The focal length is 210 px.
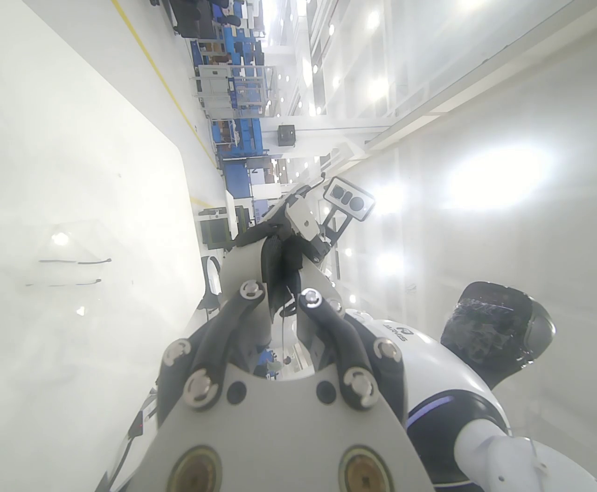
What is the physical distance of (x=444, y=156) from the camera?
115.09 inches

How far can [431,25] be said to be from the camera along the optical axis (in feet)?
9.734

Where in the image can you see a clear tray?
(70, 262)

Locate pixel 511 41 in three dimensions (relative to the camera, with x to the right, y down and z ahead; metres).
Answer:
(2.075, -1.877, 1.920)

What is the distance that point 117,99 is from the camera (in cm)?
38.5

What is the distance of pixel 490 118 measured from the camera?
7.798 ft

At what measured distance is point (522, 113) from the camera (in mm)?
2103

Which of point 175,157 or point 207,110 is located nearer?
point 175,157

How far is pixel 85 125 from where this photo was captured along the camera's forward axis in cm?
30.3

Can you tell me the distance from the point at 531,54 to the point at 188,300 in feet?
10.814

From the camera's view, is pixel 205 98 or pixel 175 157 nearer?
pixel 175 157

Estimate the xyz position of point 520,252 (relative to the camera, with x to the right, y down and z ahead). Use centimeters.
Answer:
(256.5, 9.2, 229.1)

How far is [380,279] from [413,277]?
1.024 meters

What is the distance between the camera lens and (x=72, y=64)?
11.36 inches

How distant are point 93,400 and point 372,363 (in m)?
0.358

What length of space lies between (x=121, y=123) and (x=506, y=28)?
349.1 centimetres

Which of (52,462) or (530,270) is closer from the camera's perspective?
(52,462)

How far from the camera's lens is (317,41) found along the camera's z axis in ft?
17.548
